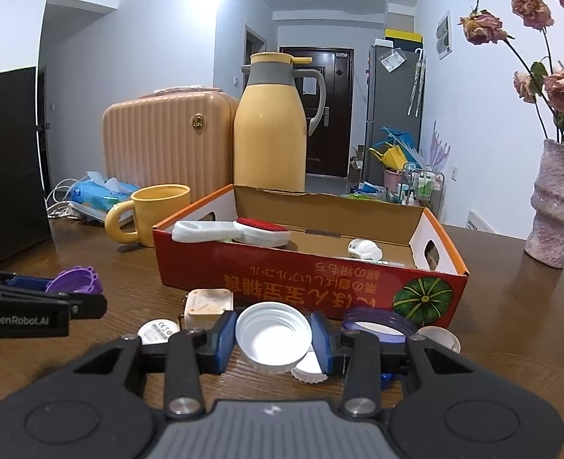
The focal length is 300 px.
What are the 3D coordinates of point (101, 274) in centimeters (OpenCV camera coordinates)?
(-24.1, 5.8, 34.7)

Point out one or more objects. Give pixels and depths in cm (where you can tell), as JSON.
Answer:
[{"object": "white disc", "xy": [159, 331], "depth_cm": 24.5}, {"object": "purple ring lid", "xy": [378, 321]}, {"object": "white screw cap", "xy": [272, 337], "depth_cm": 12.7}, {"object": "small white cap", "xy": [308, 371], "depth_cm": 20.5}, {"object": "red cardboard box", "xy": [312, 279], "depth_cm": 27.6}, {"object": "small white bottle", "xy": [366, 249], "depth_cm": 33.9}]

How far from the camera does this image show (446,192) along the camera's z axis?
1799 millimetres

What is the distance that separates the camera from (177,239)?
24.2cm

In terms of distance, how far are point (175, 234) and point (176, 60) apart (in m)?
3.025

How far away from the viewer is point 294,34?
13.349ft

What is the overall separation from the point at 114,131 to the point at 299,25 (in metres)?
4.630

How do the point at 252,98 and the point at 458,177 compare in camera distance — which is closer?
the point at 252,98

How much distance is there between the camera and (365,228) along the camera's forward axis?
0.477 meters

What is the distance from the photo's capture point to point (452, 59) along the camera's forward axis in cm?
158.7

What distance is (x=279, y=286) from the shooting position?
0.288 meters

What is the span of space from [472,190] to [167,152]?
4.848 ft

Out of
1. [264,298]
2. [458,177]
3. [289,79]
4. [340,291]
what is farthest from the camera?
[458,177]

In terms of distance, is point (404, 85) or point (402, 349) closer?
point (402, 349)

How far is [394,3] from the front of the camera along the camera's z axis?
2692 mm

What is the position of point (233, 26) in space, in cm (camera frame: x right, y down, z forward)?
(-50.6, -224.0, 272.2)

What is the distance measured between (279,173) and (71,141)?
398.3 centimetres

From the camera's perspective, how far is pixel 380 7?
3.159 metres
